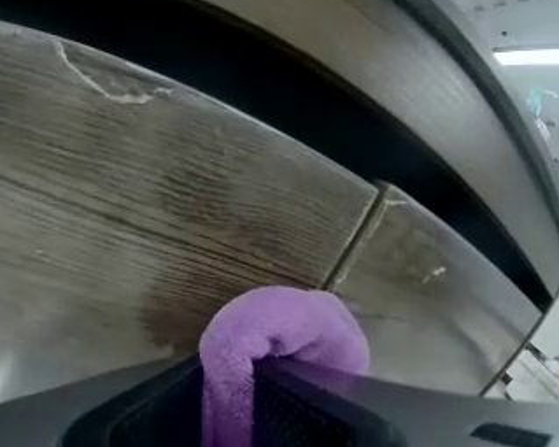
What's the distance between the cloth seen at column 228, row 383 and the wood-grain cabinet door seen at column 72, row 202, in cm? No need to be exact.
approximately 9 centimeters
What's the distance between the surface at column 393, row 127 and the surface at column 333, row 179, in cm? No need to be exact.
approximately 4 centimeters
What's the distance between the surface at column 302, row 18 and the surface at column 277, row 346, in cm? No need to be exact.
approximately 12 centimeters
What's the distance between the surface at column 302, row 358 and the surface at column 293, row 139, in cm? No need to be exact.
approximately 9 centimeters
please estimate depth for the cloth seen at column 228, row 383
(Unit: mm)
approximately 86 millimeters
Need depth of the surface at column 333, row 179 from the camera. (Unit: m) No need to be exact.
approximately 0.12 meters
